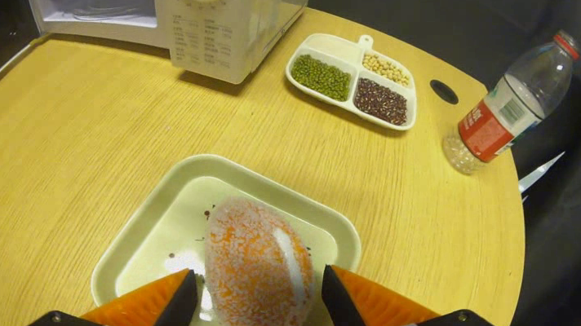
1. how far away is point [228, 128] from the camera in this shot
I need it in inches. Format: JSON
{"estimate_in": 8.5}
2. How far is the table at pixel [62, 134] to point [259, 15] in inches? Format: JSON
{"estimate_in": 8.6}
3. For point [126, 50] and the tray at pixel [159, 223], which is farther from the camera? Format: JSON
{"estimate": "point [126, 50]"}
